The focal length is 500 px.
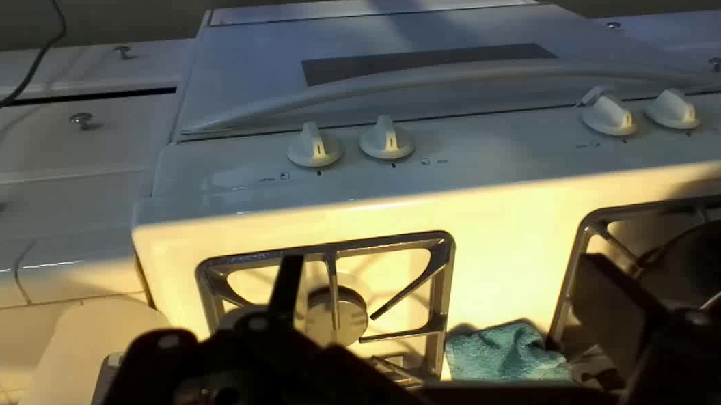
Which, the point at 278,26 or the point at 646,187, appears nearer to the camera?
the point at 646,187

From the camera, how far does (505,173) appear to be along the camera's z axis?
50.4 cm

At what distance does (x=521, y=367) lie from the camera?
1.983ft

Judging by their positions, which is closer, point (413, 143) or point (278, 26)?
point (413, 143)

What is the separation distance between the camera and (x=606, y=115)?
54.8cm

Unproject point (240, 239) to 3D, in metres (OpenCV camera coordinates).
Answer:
(-0.114, 0.035, 0.472)

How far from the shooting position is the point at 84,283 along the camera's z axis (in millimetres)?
487

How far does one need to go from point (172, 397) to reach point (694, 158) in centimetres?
58.1

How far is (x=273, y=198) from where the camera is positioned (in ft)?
1.561

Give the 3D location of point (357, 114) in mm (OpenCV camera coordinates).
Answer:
(-4, -102, 583)

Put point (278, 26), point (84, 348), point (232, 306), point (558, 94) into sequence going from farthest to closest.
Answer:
1. point (278, 26)
2. point (558, 94)
3. point (232, 306)
4. point (84, 348)

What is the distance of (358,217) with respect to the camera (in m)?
0.482

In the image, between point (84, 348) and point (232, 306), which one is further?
point (232, 306)

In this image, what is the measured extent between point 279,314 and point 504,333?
54.1cm

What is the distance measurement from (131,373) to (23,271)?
1.542ft

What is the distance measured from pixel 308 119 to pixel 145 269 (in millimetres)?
241

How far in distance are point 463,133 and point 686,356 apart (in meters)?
0.474

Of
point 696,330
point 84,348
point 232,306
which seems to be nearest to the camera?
point 696,330

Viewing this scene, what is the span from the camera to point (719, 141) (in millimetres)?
543

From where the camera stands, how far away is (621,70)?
0.606 m

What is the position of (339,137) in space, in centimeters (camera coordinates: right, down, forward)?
(-2.2, -7.1, 54.5)

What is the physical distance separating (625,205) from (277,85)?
43.6 cm

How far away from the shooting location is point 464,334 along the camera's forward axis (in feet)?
1.990
